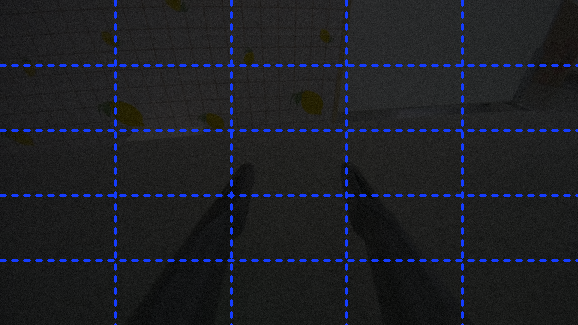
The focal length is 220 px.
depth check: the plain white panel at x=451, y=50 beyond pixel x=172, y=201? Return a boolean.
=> true
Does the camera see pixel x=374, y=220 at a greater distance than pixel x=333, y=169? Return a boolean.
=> false
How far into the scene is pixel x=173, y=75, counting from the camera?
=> roughly 0.645 metres
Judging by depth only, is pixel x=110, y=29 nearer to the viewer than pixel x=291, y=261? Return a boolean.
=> false
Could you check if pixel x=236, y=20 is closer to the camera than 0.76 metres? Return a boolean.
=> true
